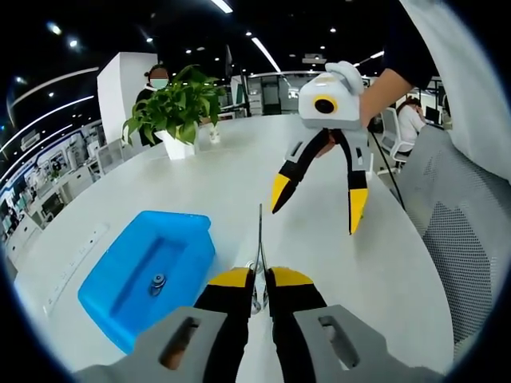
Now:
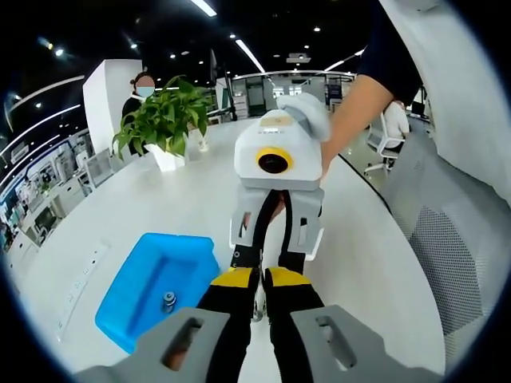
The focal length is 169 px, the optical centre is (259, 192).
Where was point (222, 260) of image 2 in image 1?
[220, 245]
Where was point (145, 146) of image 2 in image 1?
[156, 133]
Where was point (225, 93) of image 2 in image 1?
[240, 89]
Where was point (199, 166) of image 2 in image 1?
[209, 155]
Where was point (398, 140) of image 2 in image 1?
[411, 144]
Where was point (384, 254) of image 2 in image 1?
[397, 249]
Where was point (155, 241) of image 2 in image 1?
[151, 219]
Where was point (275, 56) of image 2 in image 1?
[290, 55]
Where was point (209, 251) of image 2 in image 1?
[205, 230]
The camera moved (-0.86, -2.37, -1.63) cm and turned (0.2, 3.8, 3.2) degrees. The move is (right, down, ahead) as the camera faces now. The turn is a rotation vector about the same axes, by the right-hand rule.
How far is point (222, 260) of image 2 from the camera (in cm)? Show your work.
In image 1: (220, 245)
Lens distortion: too large to triangulate
Depth ~ 22.2 cm
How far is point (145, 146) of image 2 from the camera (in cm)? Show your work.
In image 1: (156, 133)
Lens distortion: too large to triangulate
Depth ~ 50.7 cm
